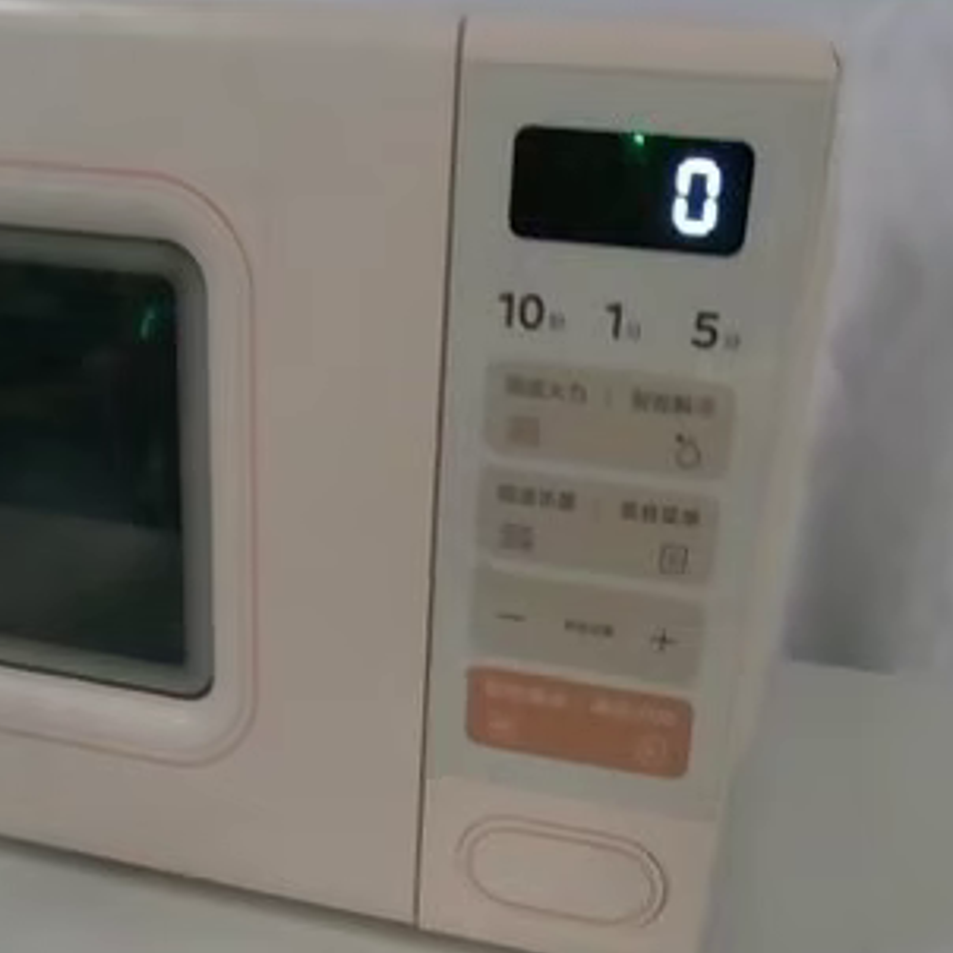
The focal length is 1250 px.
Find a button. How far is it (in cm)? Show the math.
Position in the image: (569, 866)
Edges: (459, 855), (664, 891)
Size in pixels = √((664 − 459)² + (891 − 855)²) = 208 px
True size ≈ 5.7 cm
Depth = focal length × true size ÷ size in pixels = 1250 × 5.7 ÷ 208 = 34.3 cm
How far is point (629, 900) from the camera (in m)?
0.339
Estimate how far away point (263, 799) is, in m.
0.357
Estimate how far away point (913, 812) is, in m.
0.469
